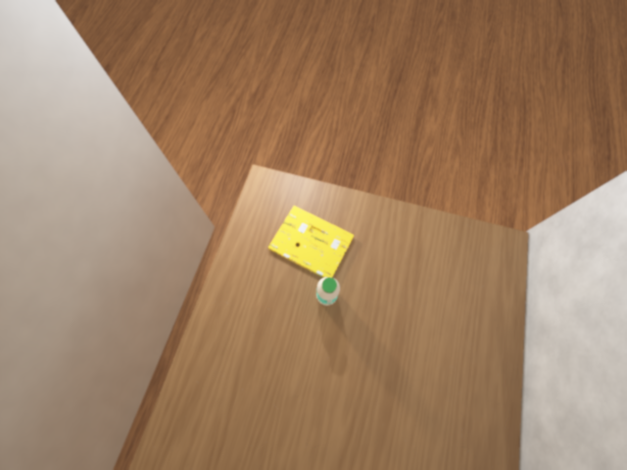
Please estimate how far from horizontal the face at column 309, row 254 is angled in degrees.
0
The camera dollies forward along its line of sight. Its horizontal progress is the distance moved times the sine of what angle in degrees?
21
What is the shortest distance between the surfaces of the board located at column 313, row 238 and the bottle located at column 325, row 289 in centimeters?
0.9
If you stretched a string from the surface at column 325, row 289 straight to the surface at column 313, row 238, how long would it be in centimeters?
17.0
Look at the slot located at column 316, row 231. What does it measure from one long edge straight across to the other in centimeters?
1.8
